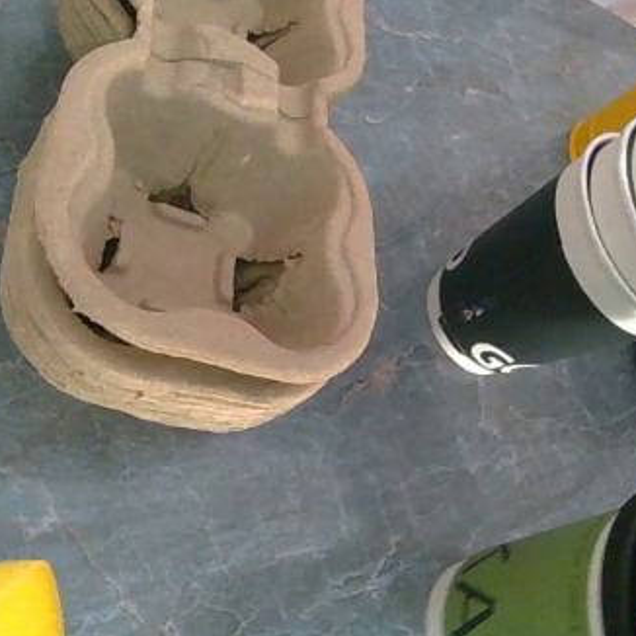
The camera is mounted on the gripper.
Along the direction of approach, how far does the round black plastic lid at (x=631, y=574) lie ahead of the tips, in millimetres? ~105 millimetres
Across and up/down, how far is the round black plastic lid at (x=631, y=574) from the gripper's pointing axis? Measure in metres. right by 0.084 metres and down by 0.100 metres
